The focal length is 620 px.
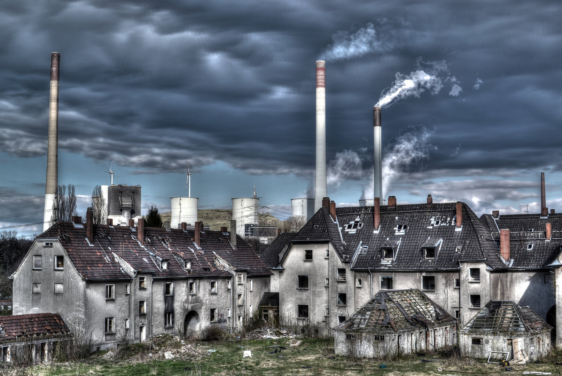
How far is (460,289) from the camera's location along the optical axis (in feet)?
175

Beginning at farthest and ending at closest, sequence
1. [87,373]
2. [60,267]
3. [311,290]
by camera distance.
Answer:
[311,290] → [60,267] → [87,373]

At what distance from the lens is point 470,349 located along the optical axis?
45.0 m

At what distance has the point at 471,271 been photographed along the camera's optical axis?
5341cm

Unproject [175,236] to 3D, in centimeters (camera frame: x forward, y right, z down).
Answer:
(6275, -1065, 491)

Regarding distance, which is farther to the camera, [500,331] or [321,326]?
[321,326]

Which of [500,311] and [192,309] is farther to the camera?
[192,309]

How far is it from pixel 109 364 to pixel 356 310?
74.1ft

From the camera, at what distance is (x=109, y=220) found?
62781 millimetres

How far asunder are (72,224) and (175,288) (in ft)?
35.7

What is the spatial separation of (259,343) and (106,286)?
1442 centimetres

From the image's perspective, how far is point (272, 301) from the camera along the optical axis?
6544 cm

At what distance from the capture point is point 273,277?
73.2 metres

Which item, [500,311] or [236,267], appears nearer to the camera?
[500,311]

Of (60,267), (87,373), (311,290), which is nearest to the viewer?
(87,373)

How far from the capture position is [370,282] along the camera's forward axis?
188 feet

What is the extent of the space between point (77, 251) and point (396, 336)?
26.2 m

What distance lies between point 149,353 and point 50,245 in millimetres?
12334

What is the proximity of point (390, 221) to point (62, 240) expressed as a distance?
30.5m

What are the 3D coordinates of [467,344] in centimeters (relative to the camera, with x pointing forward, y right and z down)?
(4522, 1361, 1138)

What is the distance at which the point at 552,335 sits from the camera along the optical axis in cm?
5062

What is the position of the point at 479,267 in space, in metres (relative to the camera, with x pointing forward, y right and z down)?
(52.81, 16.88, 6.74)

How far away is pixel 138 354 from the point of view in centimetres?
4716
